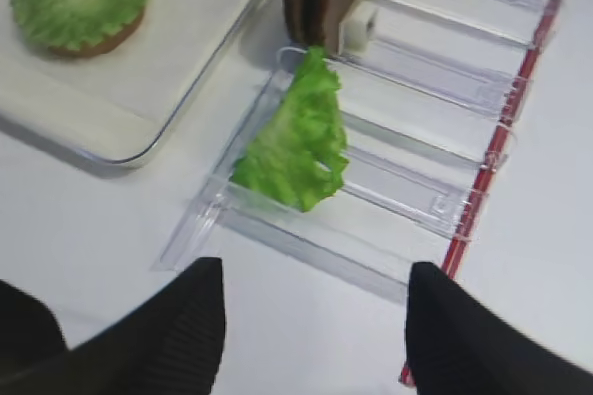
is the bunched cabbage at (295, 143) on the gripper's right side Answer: No
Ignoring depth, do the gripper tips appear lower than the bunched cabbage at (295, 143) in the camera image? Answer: Yes.
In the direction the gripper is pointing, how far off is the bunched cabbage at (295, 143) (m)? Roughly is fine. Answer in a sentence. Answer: I'd say 0.18 m.
